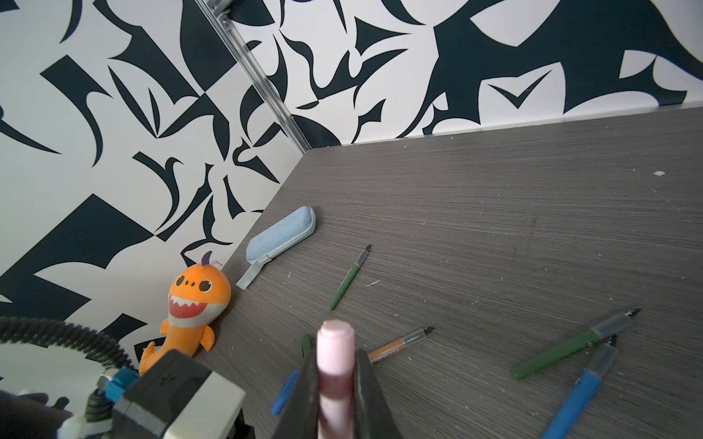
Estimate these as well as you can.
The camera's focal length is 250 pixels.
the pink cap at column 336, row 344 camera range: 84 mm
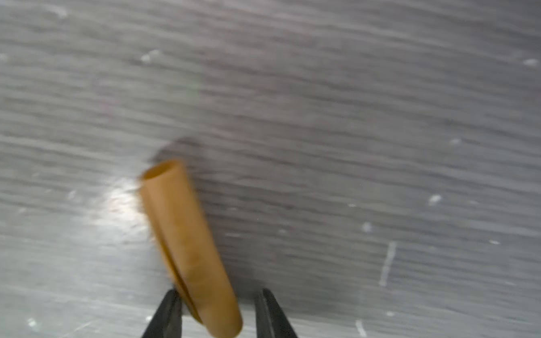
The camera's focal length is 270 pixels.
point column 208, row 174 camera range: 81 mm
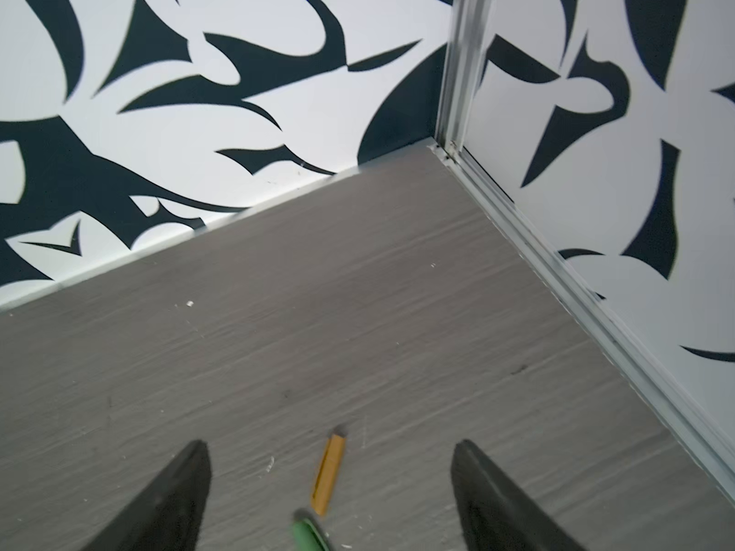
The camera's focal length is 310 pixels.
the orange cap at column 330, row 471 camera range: 270 mm
